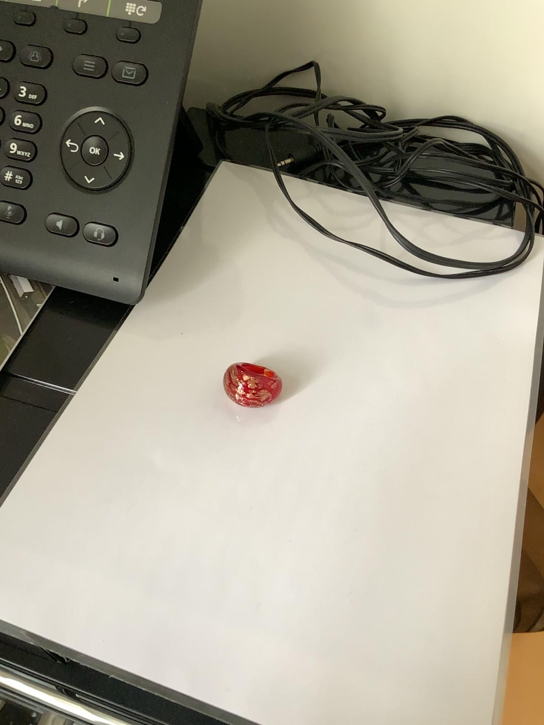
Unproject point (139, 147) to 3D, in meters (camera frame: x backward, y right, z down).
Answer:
(-0.31, -0.07, -0.11)

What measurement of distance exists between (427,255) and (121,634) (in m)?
0.26

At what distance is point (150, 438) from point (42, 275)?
0.41 feet

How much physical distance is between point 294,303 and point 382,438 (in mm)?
96

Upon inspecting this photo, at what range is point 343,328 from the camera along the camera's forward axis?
12.9 inches

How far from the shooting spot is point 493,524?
258 mm

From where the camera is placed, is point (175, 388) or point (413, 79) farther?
point (413, 79)

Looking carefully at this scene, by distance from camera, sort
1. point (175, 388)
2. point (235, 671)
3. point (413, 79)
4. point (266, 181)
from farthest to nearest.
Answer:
point (413, 79) → point (266, 181) → point (175, 388) → point (235, 671)

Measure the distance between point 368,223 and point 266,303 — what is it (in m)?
0.09

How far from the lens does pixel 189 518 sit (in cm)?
26

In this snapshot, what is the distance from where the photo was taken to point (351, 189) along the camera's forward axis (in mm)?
364

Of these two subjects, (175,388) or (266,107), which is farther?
(266,107)

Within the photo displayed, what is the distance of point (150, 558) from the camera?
0.82 feet

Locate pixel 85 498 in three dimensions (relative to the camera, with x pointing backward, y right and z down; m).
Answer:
(-0.27, -0.08, 0.06)

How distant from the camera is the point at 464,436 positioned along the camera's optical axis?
284mm

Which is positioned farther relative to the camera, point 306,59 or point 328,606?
point 306,59

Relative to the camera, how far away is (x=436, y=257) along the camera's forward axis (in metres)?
0.36

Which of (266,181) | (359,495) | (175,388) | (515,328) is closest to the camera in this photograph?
(359,495)

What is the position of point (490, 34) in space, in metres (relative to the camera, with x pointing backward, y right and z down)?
(-0.38, 0.14, -0.20)

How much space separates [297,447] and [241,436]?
3 centimetres

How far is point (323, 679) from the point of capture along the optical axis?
226 millimetres

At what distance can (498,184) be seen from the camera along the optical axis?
0.39 m

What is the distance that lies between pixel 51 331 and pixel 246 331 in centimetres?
10
